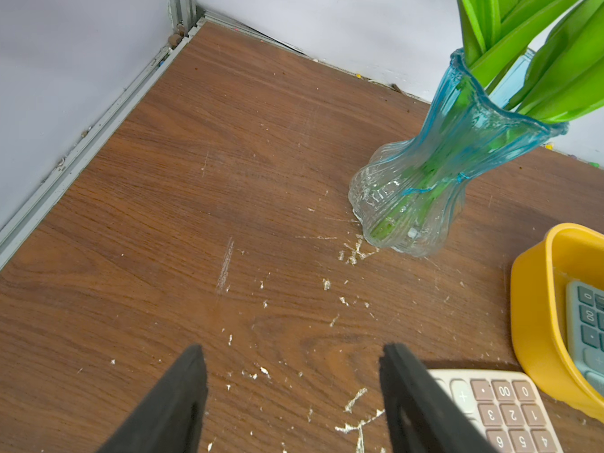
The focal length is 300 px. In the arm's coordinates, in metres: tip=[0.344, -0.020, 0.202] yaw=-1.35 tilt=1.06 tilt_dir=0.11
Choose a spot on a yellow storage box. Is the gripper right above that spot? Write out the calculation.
Yellow storage box: at (575, 255)
Spot straight below the gripper: (247, 386)
Offset right in the picture ≈ 0.357 m
Offset up in the picture ≈ 0.117 m
Picture right, in the arm's axes = (cos(yaw), sin(yaw)) = (cos(-1.35), sin(-1.35)) = (0.219, -0.976)
Picture up, in the arm's axes = (-sin(yaw), cos(yaw)) = (0.976, 0.219)
Move = offset right * picture right + offset up * picture up = 0.357 * (0.219, -0.976) + 0.117 * (0.976, 0.219) = (0.192, -0.323) m
Goal = tip + move = (0.344, -0.020) + (0.192, -0.323) = (0.536, -0.343) m
Length of the move = sqrt(0.192^2 + (-0.323)^2) = 0.376 m
Lined up (within 0.02 m)? 0.376 >= 0.02, so no
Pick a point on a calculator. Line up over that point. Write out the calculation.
Calculator: at (497, 399)
Spot straight below the gripper: (247, 386)
Offset right in the picture ≈ 0.219 m
Offset up in the picture ≈ -0.010 m
Picture right, in the arm's axes = (cos(yaw), sin(yaw)) = (cos(-1.35), sin(-1.35)) = (0.219, -0.976)
Picture up, in the arm's axes = (-sin(yaw), cos(yaw)) = (0.976, 0.219)
Move = offset right * picture right + offset up * picture up = 0.219 * (0.219, -0.976) + (-0.010) * (0.976, 0.219) = (0.038, -0.216) m
Goal = tip + move = (0.344, -0.020) + (0.038, -0.216) = (0.382, -0.236) m
Length of the move = sqrt(0.038^2 + (-0.216)^2) = 0.219 m
Lined up to begin with (within 0.02 m)? 0.219 >= 0.02, so no
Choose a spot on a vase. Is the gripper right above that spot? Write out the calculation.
Vase: at (408, 190)
Spot straight below the gripper: (247, 386)
Offset right in the picture ≈ 0.130 m
Offset up in the picture ≈ 0.141 m
Picture right, in the arm's axes = (cos(yaw), sin(yaw)) = (cos(-1.35), sin(-1.35)) = (0.219, -0.976)
Picture up, in the arm's axes = (-sin(yaw), cos(yaw)) = (0.976, 0.219)
Move = offset right * picture right + offset up * picture up = 0.130 * (0.219, -0.976) + 0.141 * (0.976, 0.219) = (0.166, -0.096) m
Goal = tip + move = (0.344, -0.020) + (0.166, -0.096) = (0.510, -0.116) m
Length of the move = sqrt(0.166^2 + (-0.096)^2) = 0.192 m
Lined up (within 0.02 m)? 0.192 >= 0.02, so no
